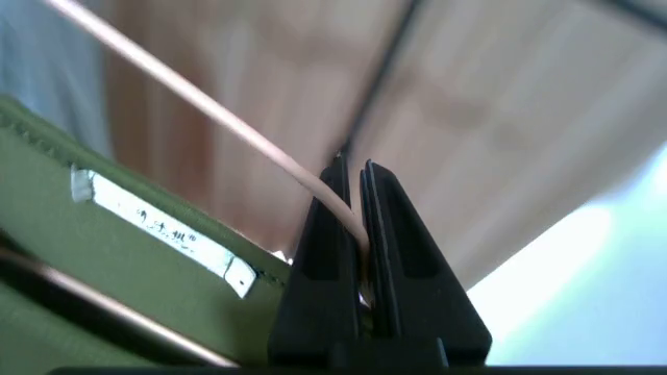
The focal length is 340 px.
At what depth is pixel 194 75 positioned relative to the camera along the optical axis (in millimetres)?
806

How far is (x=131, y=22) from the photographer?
0.71 metres

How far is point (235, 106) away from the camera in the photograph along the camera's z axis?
869mm

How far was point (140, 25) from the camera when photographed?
2.340 ft
